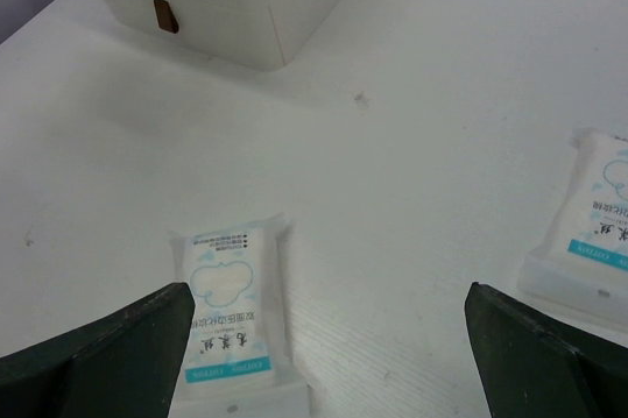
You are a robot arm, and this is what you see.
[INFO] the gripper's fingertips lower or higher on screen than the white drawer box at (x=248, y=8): lower
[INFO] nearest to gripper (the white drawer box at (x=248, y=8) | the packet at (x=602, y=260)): the packet
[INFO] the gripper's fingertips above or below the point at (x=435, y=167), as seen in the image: below
